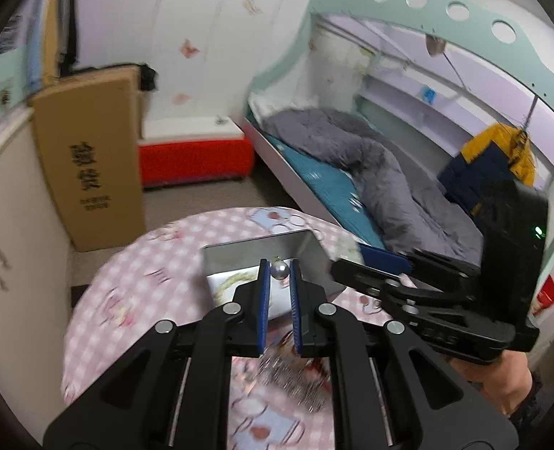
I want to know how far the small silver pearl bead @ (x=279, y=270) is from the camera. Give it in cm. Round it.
12 cm
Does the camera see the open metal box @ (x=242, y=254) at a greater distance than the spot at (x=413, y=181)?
no
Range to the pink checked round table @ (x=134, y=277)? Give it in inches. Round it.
9 in
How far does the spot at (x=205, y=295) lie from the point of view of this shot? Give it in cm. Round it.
25 cm
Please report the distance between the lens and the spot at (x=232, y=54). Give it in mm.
1116 mm
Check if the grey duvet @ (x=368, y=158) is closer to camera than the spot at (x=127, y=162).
no
